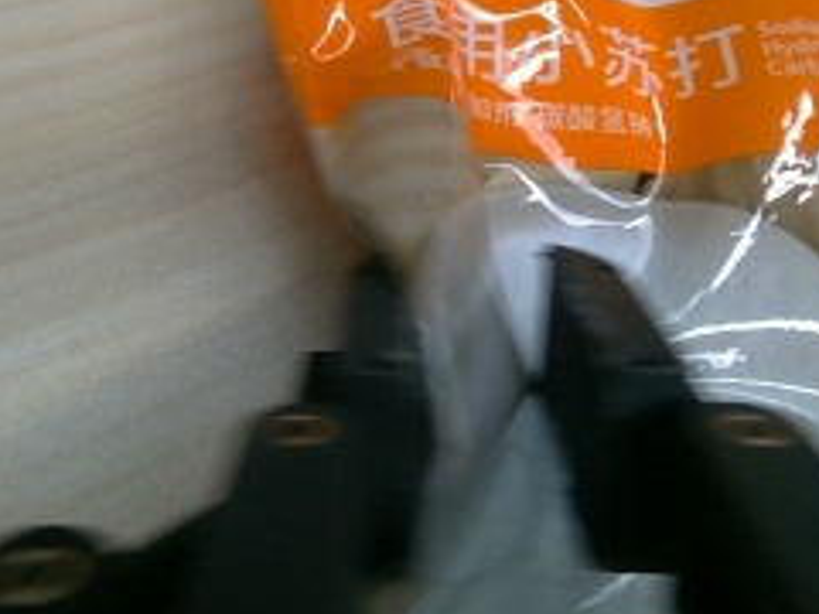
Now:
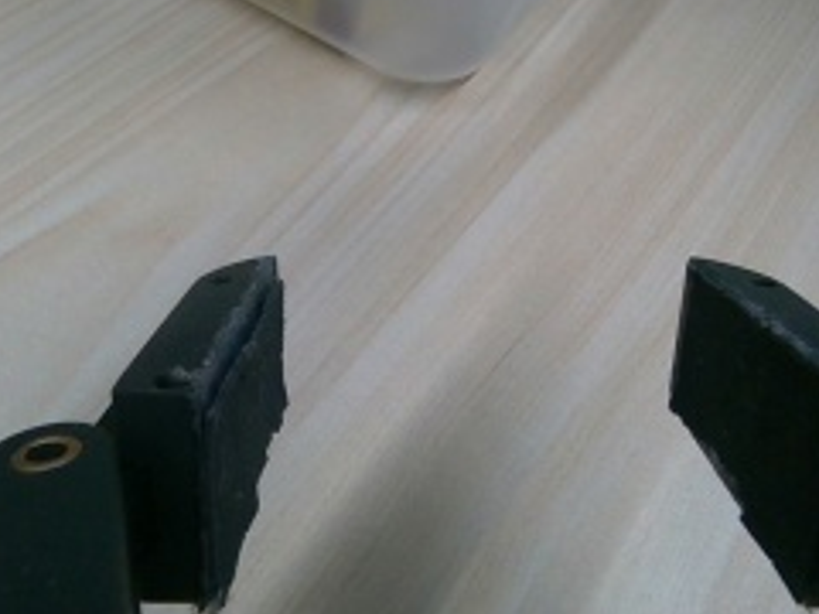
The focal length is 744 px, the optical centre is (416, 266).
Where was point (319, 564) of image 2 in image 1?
out of view
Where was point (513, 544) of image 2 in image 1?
out of view
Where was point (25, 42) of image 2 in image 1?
out of view
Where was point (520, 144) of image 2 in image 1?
out of view
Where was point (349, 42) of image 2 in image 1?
out of view
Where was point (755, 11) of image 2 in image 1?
out of view
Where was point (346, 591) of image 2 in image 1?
out of view
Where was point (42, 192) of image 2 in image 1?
out of view
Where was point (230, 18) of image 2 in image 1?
out of view
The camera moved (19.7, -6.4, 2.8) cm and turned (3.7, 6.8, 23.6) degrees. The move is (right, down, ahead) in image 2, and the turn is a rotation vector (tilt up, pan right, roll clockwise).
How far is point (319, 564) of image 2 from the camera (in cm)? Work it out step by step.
Same point in image 1: out of view, so can't triangulate
Depth by eye ≈ 13.5 cm
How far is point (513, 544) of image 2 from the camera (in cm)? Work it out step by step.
Same point in image 1: out of view, so can't triangulate
Depth by eye ≈ 14.1 cm
